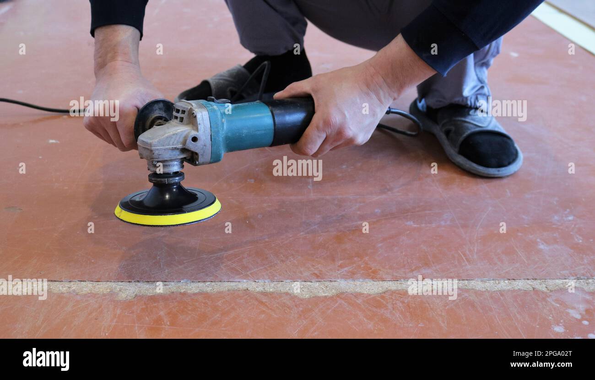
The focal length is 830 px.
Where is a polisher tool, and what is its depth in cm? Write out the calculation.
Pixel: (205, 147)
Endpoints: (115, 211), (408, 114)
Apparent size = √((408 − 115)² + (211 − 114)²) = 309 px
True size ≈ 35.3 cm
Distance from the camera = focal length × true size / apparent size = 830 × 35.3 / 309 = 94.8 cm
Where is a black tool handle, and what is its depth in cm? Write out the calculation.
Pixel: (290, 118)
Endpoints: (274, 146), (301, 98)
Apparent size = √((301 − 274)² + (146 − 98)²) = 55 px
True size ≈ 6.4 cm
Distance from the camera = focal length × true size / apparent size = 830 × 6.4 / 55 = 96.6 cm
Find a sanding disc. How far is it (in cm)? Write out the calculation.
Pixel: (167, 203)
Endpoints: (116, 207), (218, 201)
Apparent size = √((218 − 116)² + (207 − 201)²) = 102 px
True size ≈ 12.5 cm
Distance from the camera = focal length × true size / apparent size = 830 × 12.5 / 102 = 101.7 cm
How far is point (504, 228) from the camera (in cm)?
106.6
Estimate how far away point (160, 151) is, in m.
0.895
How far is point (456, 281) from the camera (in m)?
0.959
